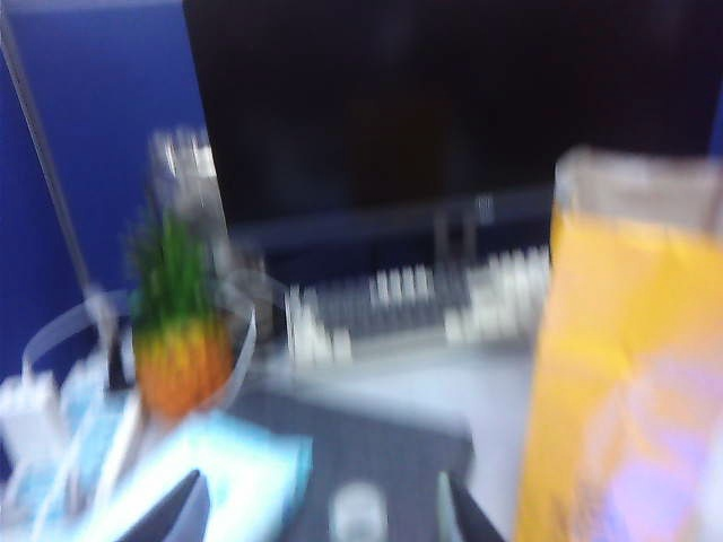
Question: Is the spot at [698, 103] more than 30 inches from where the picture was taken? Reply YES or NO.
Answer: NO.

Question: Find the distance between the spot at [371, 227] and the camera. [inches] No need to be exact. Write numbers in words.
Answer: Twenty-four inches.

Question: Report the depth value at the spot at [123, 315]. [inches] No need to be exact. Write numbers in words.
Answer: Twenty-seven inches.

